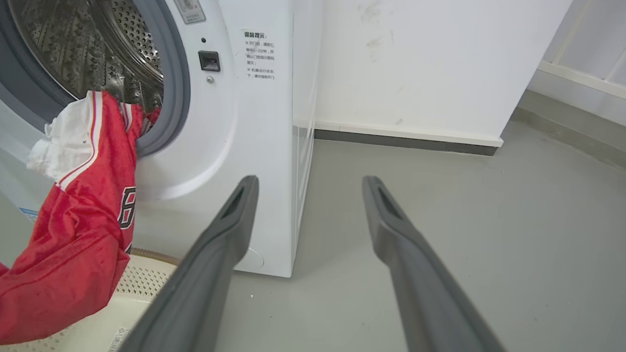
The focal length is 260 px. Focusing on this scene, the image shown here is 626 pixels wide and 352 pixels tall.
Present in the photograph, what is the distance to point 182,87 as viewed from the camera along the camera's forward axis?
324 mm

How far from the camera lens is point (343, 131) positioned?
38.99 inches

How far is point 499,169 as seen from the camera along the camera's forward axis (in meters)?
0.942

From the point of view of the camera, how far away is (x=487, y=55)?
77.5cm

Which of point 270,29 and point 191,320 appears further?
point 270,29

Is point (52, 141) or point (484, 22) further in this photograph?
point (484, 22)

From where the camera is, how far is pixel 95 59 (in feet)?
2.003

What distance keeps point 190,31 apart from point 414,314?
328 millimetres

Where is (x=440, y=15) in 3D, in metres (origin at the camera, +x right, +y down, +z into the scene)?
(0.356, -0.448, 0.724)

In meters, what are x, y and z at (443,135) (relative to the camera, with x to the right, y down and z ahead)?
(0.469, -0.147, 0.955)

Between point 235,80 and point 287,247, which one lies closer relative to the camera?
point 235,80

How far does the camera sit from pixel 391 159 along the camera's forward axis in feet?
3.144

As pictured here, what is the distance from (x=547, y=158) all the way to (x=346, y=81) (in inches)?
32.56

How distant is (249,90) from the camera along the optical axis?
29.6cm

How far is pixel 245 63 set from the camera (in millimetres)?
276

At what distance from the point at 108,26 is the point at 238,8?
0.665 m

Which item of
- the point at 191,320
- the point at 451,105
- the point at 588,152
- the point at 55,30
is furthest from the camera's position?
the point at 588,152

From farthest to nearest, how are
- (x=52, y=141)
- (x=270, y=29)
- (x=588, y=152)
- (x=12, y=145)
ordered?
(x=588, y=152) > (x=12, y=145) > (x=52, y=141) > (x=270, y=29)

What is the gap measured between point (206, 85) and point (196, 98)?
26 millimetres

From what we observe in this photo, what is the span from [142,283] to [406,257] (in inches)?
24.18

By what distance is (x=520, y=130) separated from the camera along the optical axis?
1.147 m

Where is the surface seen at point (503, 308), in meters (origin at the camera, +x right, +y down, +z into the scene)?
(0.416, 0.289, 0.579)

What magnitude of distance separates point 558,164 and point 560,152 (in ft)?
0.335
